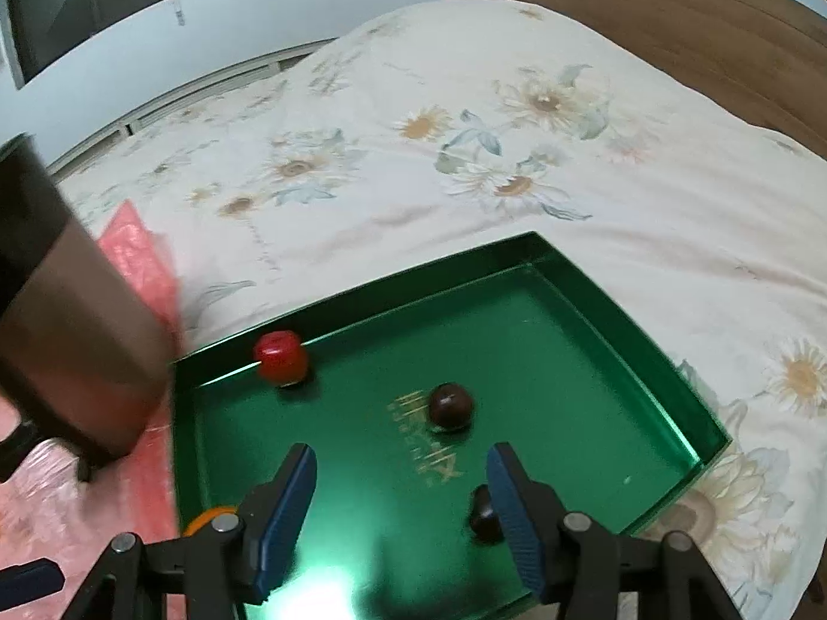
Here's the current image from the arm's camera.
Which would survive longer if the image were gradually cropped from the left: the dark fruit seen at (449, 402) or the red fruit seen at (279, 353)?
The dark fruit
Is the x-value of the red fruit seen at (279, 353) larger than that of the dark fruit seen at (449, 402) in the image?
No
